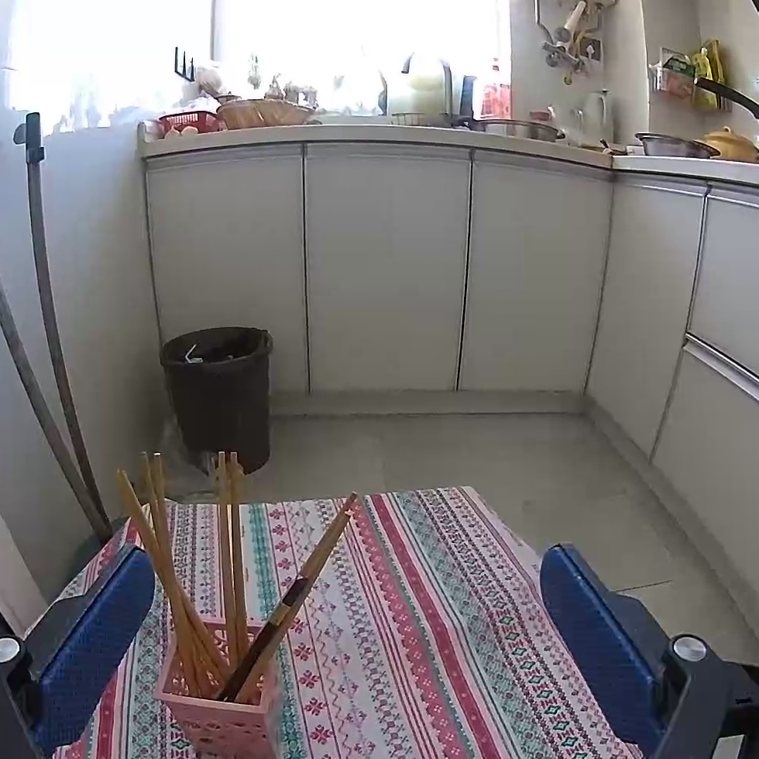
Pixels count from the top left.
Q: Is the dark bin at (214, 368) small enough across to fit a 10 cm opening? (yes/no)
A: No
Q: How much distance separates the camera from the dark bin at (214, 368)? Use a full sentence.
A: Along the camera's viewing axis, the dark bin at (214, 368) is 93.3 cm out.
Q: Estimate the real-world distance between the pink basket at (218, 727) and the dark bin at (214, 368). Use a full sentence.
A: The Euclidean distance from the pink basket at (218, 727) to the dark bin at (214, 368) measures 75.3 cm.
Q: Quick one: depth of the pink basket at (218, 727)? Use a full sentence.
A: Looking through the camera, the pink basket at (218, 727) is about 27.4 cm away.
